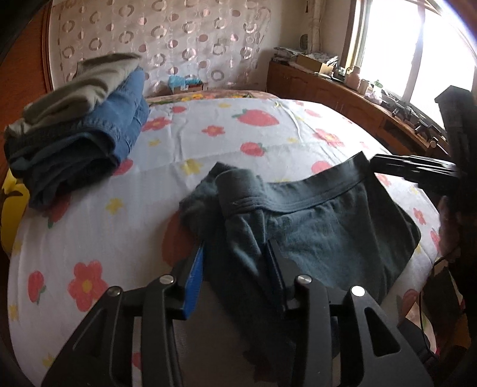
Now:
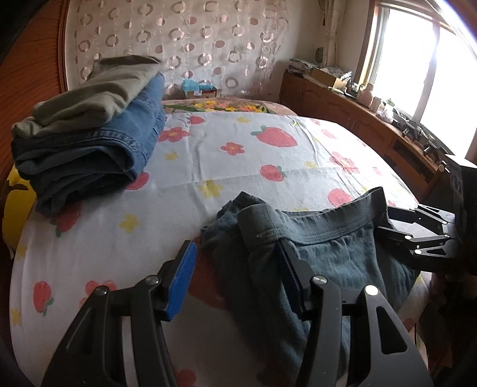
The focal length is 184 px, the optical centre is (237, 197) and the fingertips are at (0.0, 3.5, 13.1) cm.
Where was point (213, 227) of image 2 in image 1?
[189, 197]
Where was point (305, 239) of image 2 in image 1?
[286, 207]
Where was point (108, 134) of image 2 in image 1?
[91, 121]
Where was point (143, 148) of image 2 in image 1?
[126, 135]
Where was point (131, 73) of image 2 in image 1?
[111, 68]
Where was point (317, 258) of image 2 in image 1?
[300, 224]
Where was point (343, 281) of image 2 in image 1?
[332, 248]
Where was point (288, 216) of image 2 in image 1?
[268, 185]
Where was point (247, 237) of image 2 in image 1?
[223, 203]
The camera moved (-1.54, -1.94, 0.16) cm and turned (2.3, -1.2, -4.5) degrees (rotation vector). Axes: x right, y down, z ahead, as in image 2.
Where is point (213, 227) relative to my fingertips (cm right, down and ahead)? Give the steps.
In image 1: (189, 197)
Lens distortion: small
Corrected for the turn = (189, 197) rotated by (-2.3, 1.2, 4.5) degrees = (193, 201)
Disparity in y = 201 - 227 = -26 px
Pixels from centre = 201 - 197 = 4 px
Depth = (focal length · move down - pixels from centre · move ahead) / disparity = (184 · (-1.94) - 4 · 0.16) / (-26) = (-356.96 - 0.64) / (-26) = -357.6 / (-26) = 13.8 cm
Right of the camera = (x - centre x) · depth / focal length = (213 - 237) · 13.8 / 184 = -1.8 cm
Down from the camera = (y - centre y) · depth / focal length = (227 - 197) · 13.8 / 184 = 2.2 cm
From the fingertips = (right, down, depth) - fingertips = (-1.8, 2.2, 13.8) - (0.0, 3.5, 13.1) = (-1.8, -1.3, 0.7) cm
Between the fingers? maybe
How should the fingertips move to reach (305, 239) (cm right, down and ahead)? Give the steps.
In image 1: (286, 207)
Lens distortion: too large to triangulate
Estimated depth ≈ 14.2 cm
Right of the camera ≈ 5.6 cm
Down from the camera ≈ 3.4 cm
From the fingertips = (right, down, depth) - fingertips = (5.6, 3.4, 14.2) - (0.0, 3.5, 13.1) = (5.6, -0.1, 1.1) cm
Between the fingers? no
